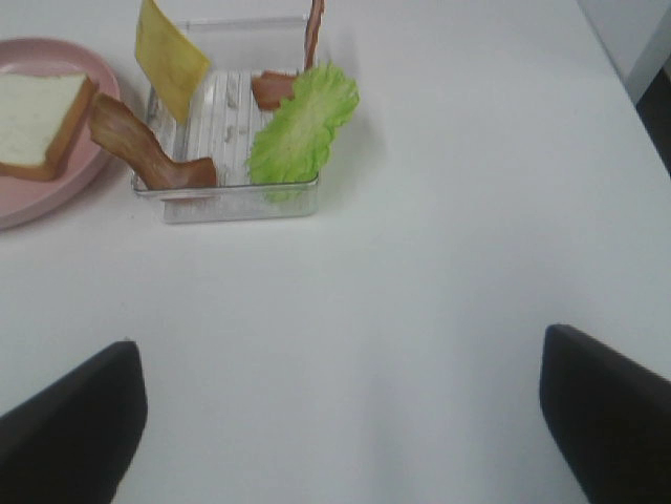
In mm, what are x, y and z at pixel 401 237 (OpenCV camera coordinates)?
(50, 4, 398)

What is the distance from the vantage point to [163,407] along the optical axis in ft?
1.10

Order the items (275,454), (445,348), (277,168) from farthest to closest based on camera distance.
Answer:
(277,168) → (445,348) → (275,454)

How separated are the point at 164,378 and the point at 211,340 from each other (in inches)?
1.47

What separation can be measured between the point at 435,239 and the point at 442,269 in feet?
0.08

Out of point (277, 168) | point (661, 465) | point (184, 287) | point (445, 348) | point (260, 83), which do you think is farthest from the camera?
point (260, 83)

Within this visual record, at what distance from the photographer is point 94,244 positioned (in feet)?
1.30

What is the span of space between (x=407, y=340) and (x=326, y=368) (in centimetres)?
5.8

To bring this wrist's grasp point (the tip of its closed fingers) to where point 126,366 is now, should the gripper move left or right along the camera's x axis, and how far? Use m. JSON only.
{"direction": "left", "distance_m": 0.044}

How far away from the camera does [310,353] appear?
35.2 cm

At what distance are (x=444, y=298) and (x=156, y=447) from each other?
0.21 metres

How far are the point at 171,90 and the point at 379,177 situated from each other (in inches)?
7.54

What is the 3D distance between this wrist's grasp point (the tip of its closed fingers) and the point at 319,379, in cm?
23.1

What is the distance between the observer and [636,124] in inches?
17.99

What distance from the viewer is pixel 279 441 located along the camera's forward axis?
32.3cm

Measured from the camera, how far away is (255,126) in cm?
45.8

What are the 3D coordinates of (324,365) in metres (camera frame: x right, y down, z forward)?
(-0.007, 0.088, 0.347)

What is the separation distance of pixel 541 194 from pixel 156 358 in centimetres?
31.1

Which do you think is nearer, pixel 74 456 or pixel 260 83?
pixel 74 456

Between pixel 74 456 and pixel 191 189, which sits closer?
pixel 74 456

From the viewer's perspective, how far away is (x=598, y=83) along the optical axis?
0.48 meters

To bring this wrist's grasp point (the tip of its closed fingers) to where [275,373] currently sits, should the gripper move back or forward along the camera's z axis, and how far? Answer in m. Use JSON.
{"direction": "forward", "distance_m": 0.224}

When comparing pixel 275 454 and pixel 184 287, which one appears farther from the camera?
pixel 184 287

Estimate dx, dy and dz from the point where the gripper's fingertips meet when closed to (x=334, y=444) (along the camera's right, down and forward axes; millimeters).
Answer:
(0, 98, 202)

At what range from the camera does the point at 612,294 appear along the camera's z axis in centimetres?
37.2

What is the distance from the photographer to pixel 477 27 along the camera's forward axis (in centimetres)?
52.7

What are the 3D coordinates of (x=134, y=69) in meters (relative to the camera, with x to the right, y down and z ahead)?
(-0.188, -0.153, 0.497)
